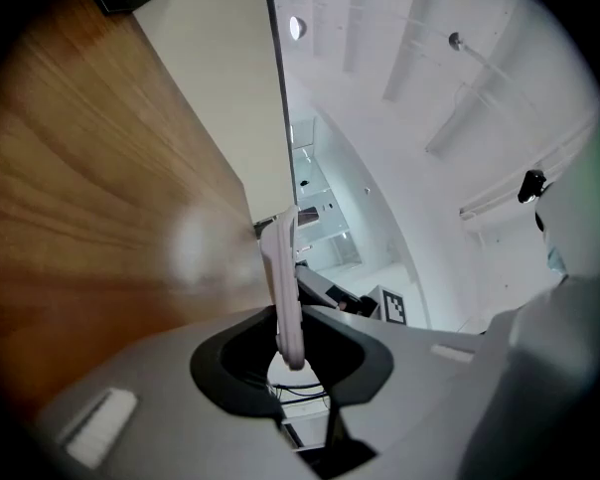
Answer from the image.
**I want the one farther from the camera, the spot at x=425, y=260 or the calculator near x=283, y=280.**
spot at x=425, y=260

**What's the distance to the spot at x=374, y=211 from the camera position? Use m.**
3.33

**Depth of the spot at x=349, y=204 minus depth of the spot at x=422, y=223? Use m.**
2.02

